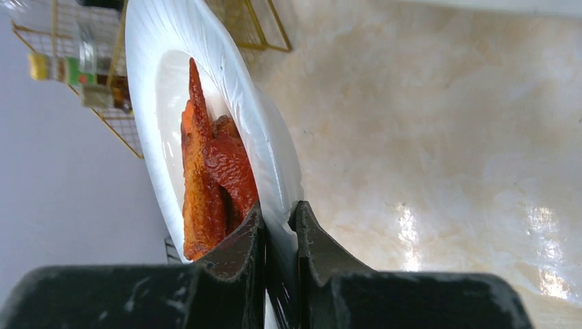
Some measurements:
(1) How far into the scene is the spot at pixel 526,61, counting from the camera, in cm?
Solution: About 18.9 cm.
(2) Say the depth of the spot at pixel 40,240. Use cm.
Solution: About 61.0 cm.
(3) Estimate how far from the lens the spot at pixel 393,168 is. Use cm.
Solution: About 26.8 cm.
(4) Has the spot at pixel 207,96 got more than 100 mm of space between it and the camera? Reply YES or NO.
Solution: YES.
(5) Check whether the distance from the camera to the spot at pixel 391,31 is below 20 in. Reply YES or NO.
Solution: YES.
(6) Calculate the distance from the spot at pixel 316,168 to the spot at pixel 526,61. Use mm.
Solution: About 206 mm.
